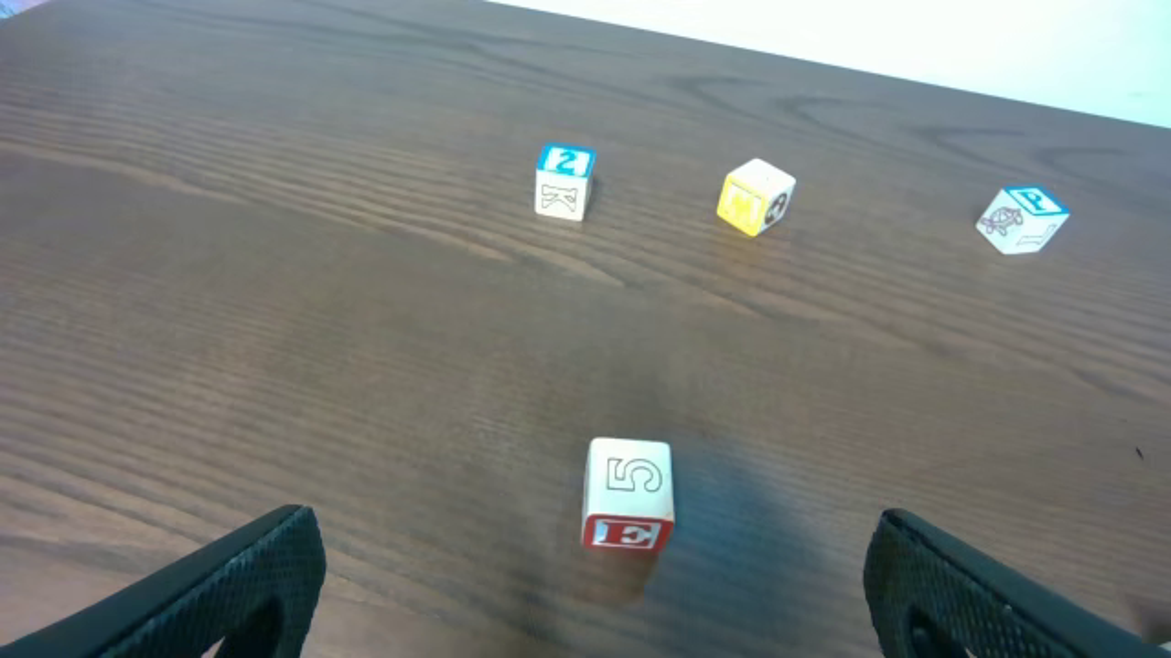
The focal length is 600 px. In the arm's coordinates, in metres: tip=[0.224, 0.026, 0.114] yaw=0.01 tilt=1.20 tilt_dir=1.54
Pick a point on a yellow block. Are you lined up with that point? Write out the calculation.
Yellow block: pixel (741, 209)
Spot straight below the gripper: below the image
Offset right in the image ~ 0.102 m
Offset up in the image ~ 0.251 m
Image right, in the arm's axes = (cos(yaw), sin(yaw)) = (cos(0.01), sin(0.01)) = (1.000, 0.010)
Image up, in the arm's axes = (-sin(yaw), cos(yaw)) = (-0.010, 1.000)
Move = offset right * image right + offset up * image up = 0.102 * (1.000, 0.010) + 0.251 * (-0.010, 1.000) = (0.099, 0.252) m
New position = tip + move = (0.224, 0.026) + (0.099, 0.252) = (0.323, 0.278) m
Distance to move = sqrt(0.099**2 + 0.252**2) = 0.271 m
Lined up (within 0.02 m)? 0.271 >= 0.02, so no
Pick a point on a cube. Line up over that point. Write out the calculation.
Cube: pixel (1027, 212)
Spot straight below the gripper: below the image
Offset right in the image ~ 0.271 m
Offset up in the image ~ 0.249 m
Image right, in the arm's axes = (cos(yaw), sin(yaw)) = (cos(0.01), sin(0.01)) = (1.000, 0.010)
Image up, in the arm's axes = (-sin(yaw), cos(yaw)) = (-0.010, 1.000)
Move = offset right * image right + offset up * image up = 0.271 * (1.000, 0.010) + 0.249 * (-0.010, 1.000) = (0.269, 0.252) m
New position = tip + move = (0.224, 0.026) + (0.269, 0.252) = (0.493, 0.278) m
Distance to move = sqrt(0.269**2 + 0.252**2) = 0.369 m
Lined up before the move (within 0.02 m)? 0.369 >= 0.02, so no
